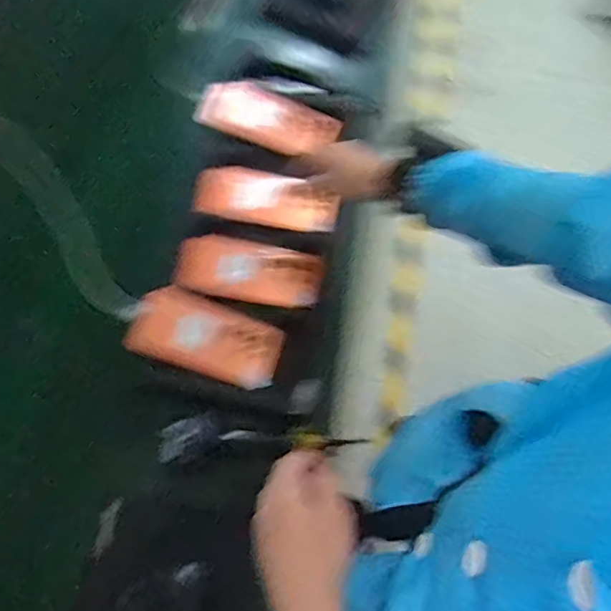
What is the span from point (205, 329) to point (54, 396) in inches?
7.83

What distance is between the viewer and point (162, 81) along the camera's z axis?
2.499 feet

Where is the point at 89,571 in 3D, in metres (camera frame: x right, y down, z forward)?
(-0.249, 0.305, 0.623)

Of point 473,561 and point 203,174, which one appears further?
point 203,174

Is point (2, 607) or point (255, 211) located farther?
point (255, 211)

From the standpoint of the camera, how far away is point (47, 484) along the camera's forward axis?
0.63 metres

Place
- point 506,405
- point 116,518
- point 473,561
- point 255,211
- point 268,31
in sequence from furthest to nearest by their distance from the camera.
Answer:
point 268,31, point 255,211, point 116,518, point 506,405, point 473,561

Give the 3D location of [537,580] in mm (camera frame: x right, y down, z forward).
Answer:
(137, 163, 352)

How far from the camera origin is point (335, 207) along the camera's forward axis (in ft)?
2.54

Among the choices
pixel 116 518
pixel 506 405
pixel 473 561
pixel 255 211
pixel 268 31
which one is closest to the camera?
pixel 473 561

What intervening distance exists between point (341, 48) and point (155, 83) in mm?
450

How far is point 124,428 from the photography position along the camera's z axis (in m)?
0.67

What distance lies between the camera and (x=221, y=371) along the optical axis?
67.7cm

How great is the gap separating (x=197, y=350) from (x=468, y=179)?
0.37 metres

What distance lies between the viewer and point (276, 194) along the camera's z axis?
781 millimetres

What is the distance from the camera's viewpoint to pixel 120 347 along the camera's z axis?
655 mm

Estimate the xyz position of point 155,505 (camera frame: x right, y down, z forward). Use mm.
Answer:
(-185, 243, 666)

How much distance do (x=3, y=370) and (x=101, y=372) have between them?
111 mm

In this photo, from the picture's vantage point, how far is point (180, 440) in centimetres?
66.8

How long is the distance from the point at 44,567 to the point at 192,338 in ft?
1.00

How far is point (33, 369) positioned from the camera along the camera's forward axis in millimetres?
624

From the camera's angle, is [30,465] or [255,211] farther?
[255,211]

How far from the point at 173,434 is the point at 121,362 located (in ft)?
0.36
